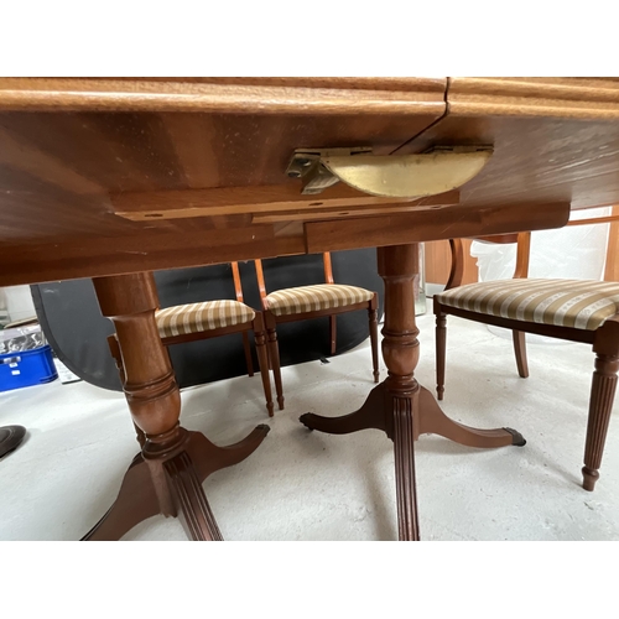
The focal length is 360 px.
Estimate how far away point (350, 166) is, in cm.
36.1
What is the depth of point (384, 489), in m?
0.82
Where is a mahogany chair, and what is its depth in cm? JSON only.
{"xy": [213, 328], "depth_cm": 106.3}
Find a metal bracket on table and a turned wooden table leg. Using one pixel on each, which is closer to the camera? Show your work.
Metal bracket on table: pixel (388, 168), depth ≈ 37.0 cm
Turned wooden table leg: pixel (404, 390), depth ≈ 81.9 cm
Comparison: 37.0 < 81.9
Closer to the camera: metal bracket on table
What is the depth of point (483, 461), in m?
0.88
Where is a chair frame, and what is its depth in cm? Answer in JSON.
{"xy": [217, 333], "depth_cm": 108.2}
